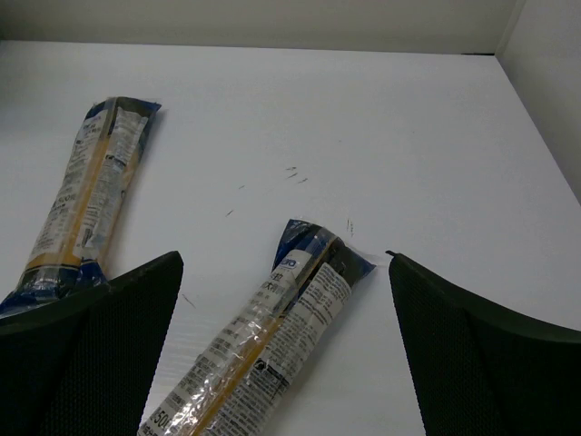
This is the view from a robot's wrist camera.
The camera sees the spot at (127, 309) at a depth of 0.103 m.
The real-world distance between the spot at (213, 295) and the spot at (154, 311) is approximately 0.172 m.
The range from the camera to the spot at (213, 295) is 0.290 m.
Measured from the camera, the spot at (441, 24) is 0.555 m away.
